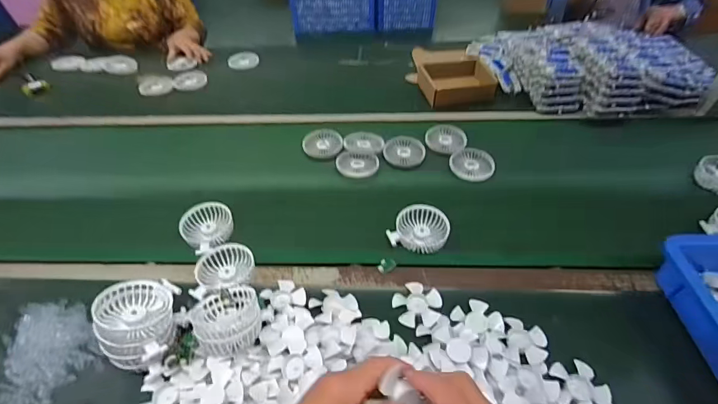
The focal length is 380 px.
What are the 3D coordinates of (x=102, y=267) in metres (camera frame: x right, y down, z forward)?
(-0.440, 0.111, 0.649)

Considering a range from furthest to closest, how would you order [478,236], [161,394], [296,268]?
[478,236]
[296,268]
[161,394]

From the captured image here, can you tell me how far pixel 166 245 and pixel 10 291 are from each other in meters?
0.287

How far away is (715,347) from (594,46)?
2.327ft

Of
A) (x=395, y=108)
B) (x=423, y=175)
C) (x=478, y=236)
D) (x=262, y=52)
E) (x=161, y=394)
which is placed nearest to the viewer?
(x=161, y=394)

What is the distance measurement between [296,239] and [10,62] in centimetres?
103.4

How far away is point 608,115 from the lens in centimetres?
88.8

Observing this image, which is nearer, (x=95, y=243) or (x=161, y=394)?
(x=161, y=394)

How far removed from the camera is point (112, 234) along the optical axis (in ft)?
2.666

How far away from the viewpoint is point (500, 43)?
3.735 ft

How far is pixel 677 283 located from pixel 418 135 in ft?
1.690

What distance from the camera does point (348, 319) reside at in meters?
0.550

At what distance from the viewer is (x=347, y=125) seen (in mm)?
909

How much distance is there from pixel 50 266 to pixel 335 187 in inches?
22.74

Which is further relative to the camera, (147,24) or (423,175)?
(147,24)

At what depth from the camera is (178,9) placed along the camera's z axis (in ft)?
4.034

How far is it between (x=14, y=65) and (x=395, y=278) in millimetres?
1326

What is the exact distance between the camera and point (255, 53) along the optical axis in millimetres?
1145

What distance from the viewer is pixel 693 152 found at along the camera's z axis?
76.4 cm

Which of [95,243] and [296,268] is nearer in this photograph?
[296,268]

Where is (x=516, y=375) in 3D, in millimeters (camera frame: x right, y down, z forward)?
(205, 226, 511)

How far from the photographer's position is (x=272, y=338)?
1.757 ft

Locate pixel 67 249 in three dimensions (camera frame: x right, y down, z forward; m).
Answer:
(-0.592, 0.097, 0.765)
